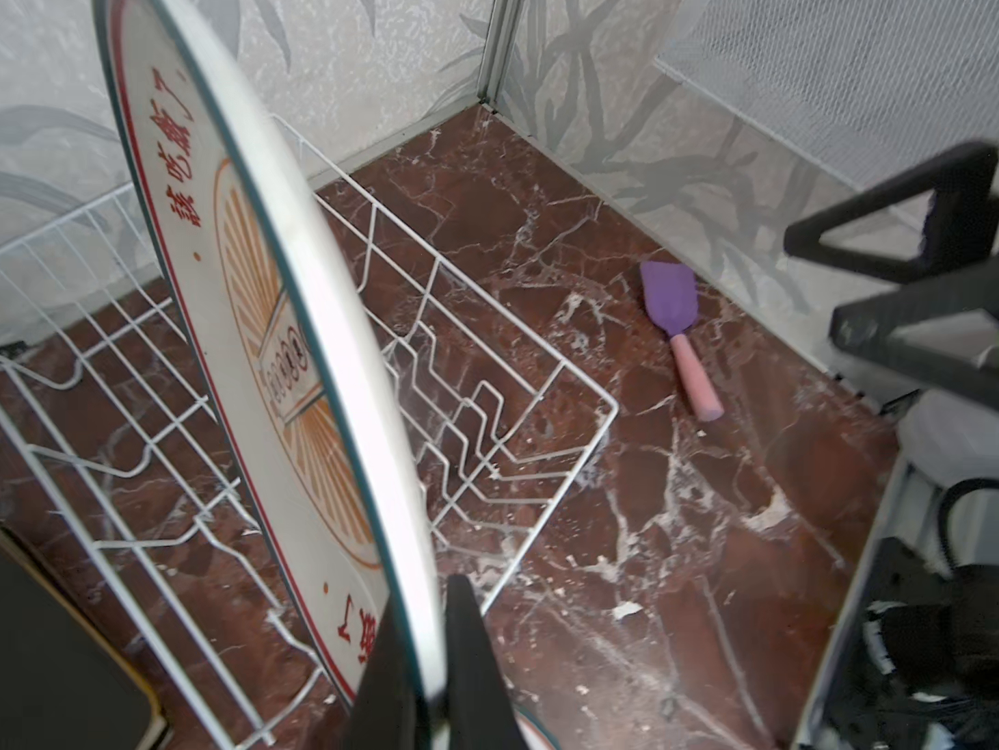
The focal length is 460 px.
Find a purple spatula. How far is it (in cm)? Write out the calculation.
Pixel: (667, 278)
Edges: (663, 262), (697, 418)
Apparent size = √((697 - 663)² + (418 - 262)²) = 160 px
True size ≈ 19.4 cm
Depth = focal length · true size / apparent size = 460 · 19.4 / 160 = 55.8 cm
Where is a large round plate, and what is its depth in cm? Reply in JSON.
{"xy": [193, 187], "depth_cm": 14.7}
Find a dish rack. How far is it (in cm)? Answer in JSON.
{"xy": [57, 324], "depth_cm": 47.6}
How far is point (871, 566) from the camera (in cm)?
46.0
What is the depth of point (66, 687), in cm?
30.4
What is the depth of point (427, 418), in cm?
47.5
